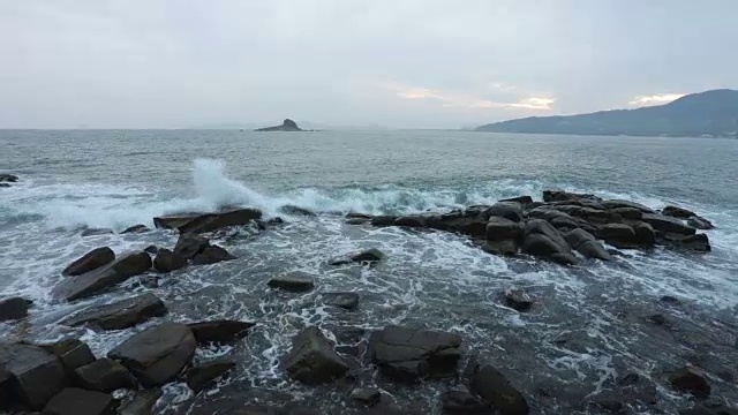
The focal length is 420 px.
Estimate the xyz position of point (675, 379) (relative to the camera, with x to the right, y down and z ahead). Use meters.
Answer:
(5.52, 3.11, 7.59)

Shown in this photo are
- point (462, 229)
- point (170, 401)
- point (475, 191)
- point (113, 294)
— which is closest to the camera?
point (170, 401)

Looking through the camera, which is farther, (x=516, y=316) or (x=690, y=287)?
(x=690, y=287)

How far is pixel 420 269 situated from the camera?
44.1 ft

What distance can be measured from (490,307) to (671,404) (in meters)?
4.14

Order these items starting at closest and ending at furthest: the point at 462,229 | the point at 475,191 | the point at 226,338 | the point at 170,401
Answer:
1. the point at 170,401
2. the point at 226,338
3. the point at 462,229
4. the point at 475,191

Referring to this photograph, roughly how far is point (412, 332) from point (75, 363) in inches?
238

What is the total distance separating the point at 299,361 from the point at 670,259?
14.1 metres

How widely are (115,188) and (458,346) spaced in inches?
989

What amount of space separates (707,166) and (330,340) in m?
60.0

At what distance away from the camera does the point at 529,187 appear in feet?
102

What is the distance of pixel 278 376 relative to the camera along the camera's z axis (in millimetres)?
7582

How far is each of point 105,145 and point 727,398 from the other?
73080 mm

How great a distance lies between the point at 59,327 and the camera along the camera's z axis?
902 centimetres

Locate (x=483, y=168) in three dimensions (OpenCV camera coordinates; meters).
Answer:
(11.70, -3.94, 42.97)

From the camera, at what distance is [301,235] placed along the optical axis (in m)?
17.2

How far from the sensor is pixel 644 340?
9.15 meters

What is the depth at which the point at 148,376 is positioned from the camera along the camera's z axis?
721cm

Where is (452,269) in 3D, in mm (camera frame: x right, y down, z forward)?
(2676, 1975, 13484)

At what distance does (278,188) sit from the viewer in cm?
2759

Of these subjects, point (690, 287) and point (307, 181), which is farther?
point (307, 181)

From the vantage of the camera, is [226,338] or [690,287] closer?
[226,338]

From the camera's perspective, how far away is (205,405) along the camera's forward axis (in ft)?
22.2
